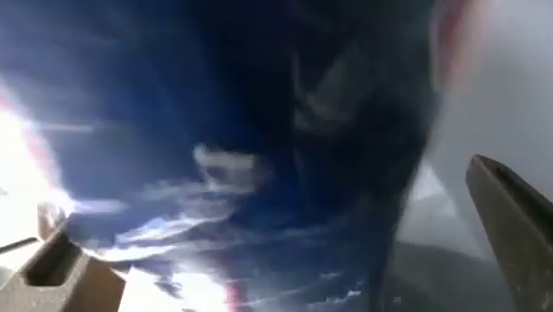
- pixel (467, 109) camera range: 229 mm
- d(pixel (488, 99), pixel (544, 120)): 30 mm
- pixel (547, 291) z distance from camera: 82 mm
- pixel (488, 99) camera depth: 231 mm
